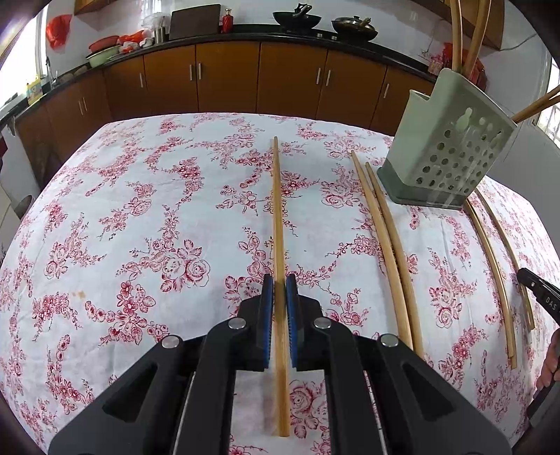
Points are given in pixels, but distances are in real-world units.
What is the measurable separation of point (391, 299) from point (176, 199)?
184 mm

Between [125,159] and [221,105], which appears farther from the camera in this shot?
[221,105]

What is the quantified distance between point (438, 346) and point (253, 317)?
0.441 feet

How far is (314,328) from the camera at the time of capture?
0.076 metres

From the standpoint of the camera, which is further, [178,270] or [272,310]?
[178,270]

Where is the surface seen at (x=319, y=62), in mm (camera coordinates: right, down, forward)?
(226, -933, 947)

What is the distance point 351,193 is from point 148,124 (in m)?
0.300

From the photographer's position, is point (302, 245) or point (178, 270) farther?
point (302, 245)

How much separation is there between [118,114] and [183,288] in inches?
69.03

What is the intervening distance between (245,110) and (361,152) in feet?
3.935

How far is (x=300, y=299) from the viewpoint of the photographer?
0.098 m

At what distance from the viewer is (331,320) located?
80 mm

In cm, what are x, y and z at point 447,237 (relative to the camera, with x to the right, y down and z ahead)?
(17.2, 1.0, 17.2)

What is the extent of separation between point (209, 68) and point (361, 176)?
1.262 meters

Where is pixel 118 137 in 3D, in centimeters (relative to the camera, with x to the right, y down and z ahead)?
(-24.2, -13.6, 23.7)

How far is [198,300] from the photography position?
0.118 m

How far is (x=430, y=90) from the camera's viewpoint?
945 millimetres

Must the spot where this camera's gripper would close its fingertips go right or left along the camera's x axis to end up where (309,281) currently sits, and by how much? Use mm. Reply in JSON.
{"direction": "right", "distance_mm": 20}

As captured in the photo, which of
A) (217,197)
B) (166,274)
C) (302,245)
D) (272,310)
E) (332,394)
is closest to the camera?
(332,394)

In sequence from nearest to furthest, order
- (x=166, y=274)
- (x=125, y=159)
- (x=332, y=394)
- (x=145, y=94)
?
1. (x=332, y=394)
2. (x=166, y=274)
3. (x=125, y=159)
4. (x=145, y=94)

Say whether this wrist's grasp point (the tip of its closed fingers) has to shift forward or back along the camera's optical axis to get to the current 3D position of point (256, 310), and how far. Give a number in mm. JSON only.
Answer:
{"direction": "back", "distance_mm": 40}

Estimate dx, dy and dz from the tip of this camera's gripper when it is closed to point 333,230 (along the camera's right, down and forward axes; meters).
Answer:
(0.042, -0.033, 0.033)

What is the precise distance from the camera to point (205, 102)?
3.759 feet

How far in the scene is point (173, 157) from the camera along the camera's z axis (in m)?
0.205

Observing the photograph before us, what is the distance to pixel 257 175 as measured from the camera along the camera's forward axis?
0.641 ft

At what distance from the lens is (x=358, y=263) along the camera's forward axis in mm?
146

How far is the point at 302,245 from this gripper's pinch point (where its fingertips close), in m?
0.035
